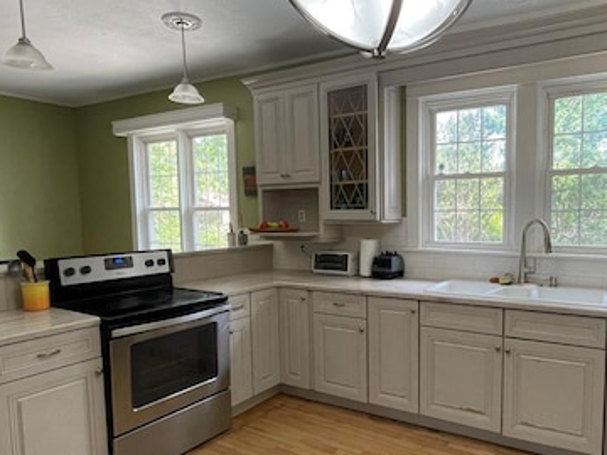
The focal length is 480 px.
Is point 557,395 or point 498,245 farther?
point 498,245

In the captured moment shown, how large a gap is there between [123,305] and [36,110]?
4076mm

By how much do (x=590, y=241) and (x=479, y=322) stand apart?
3.09ft

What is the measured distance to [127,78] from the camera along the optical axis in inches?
193

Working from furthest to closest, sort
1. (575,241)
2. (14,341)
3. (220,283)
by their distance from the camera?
(220,283) > (575,241) > (14,341)

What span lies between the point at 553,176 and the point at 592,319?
1.07m

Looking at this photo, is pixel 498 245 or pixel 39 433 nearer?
pixel 39 433

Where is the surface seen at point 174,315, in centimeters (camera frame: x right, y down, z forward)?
(-66, 48, 266)

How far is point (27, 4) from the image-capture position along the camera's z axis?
10.4 ft

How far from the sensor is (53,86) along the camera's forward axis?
17.4 ft

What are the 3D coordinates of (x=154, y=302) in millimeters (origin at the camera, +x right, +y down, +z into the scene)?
(-786, 418, 2756)

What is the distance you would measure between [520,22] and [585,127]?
75cm

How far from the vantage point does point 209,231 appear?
5.02m

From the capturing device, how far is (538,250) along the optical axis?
2894mm

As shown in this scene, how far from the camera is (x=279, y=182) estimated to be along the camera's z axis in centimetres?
381

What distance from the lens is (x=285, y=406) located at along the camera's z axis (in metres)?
3.32

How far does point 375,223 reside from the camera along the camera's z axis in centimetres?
359

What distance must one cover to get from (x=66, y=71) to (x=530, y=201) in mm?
4102

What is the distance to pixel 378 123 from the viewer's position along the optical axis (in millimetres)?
3290

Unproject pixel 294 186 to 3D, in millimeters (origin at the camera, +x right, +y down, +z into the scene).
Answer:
(-43, -309, 3749)

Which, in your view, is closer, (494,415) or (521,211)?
(494,415)

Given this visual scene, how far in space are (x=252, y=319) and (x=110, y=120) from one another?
11.5 feet

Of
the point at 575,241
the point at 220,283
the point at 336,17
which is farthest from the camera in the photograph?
the point at 220,283
